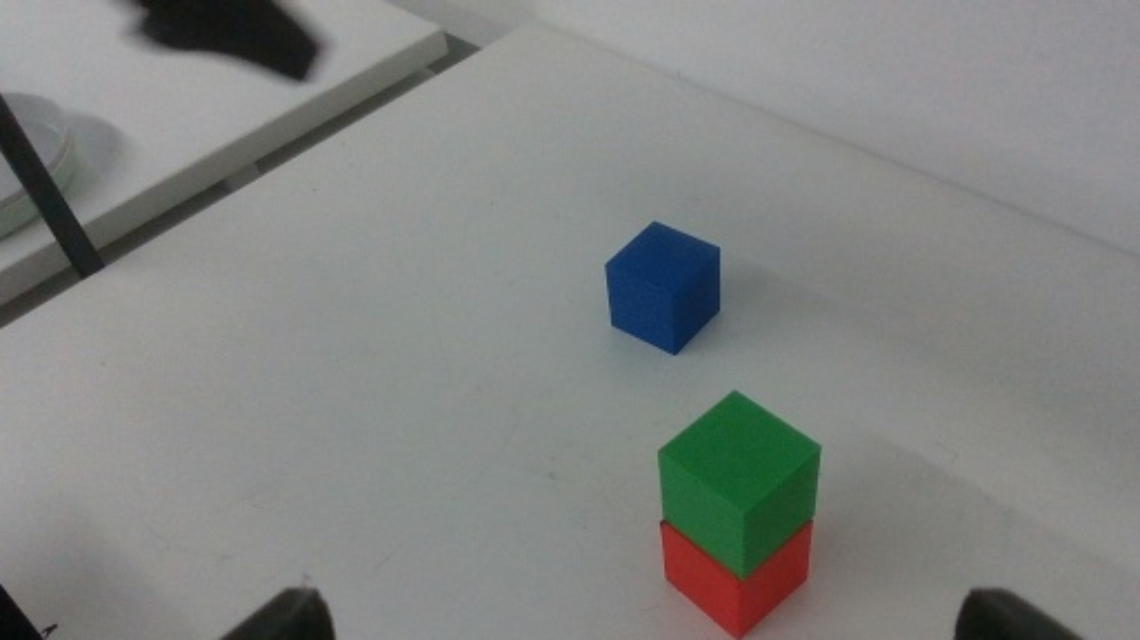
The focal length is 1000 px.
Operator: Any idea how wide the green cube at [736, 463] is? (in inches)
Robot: Approx. 2.6 inches.
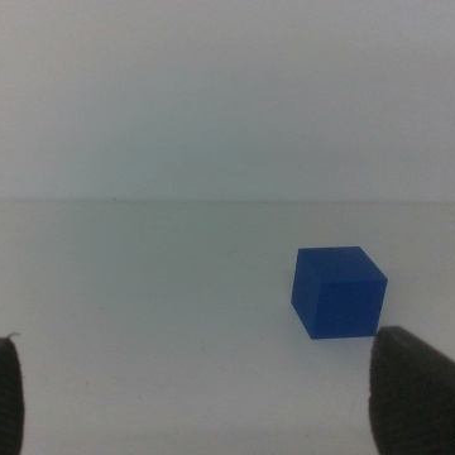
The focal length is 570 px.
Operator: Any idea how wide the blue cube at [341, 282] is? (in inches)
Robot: Approx. 2.7 inches.
